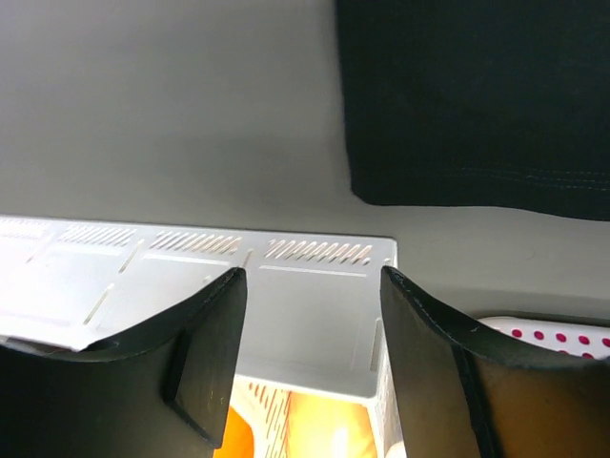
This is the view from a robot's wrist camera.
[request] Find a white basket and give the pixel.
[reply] 143,277
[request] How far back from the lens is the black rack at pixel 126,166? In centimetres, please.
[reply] I don't see any black rack in this image.
